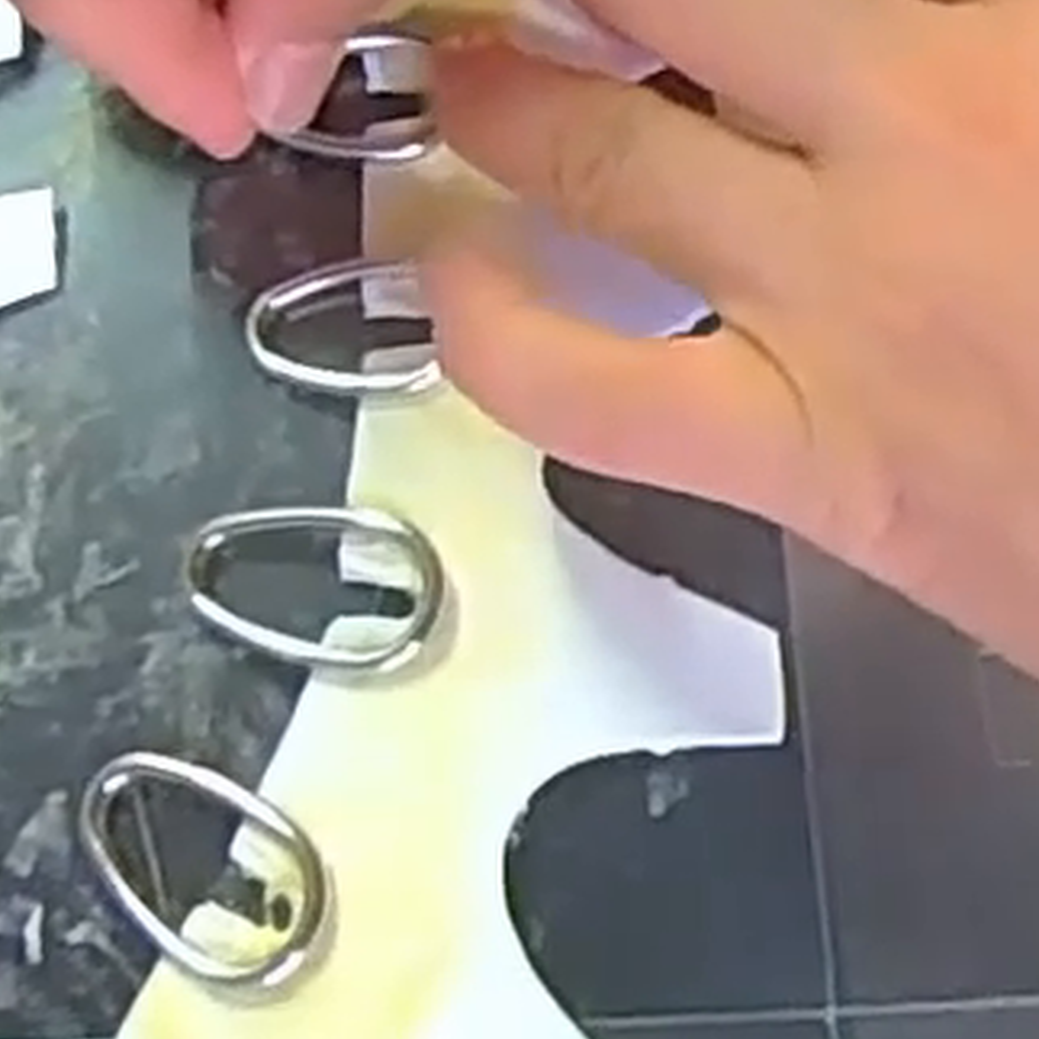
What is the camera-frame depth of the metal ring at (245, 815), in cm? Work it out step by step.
Opposite edges: (101, 768), (307, 972)
True span across the line of sight ≈ 3.4 cm
Span in pixels = √((307 - 101)² + (972 - 768)²) = 290 px
Focal length ≈ 1880 px
Distance = focal length · true span / span in pixels = 1880 · 3.4 / 290 = 22.0 cm
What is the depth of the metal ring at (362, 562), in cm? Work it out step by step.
Opposite edges: (186, 590), (448, 590)
True span across the line of sight ≈ 3.2 cm
Span in pixels = 448 - 186 = 262 px
Distance = focal length · true span / span in pixels = 1880 · 3.2 / 262 = 23.0 cm
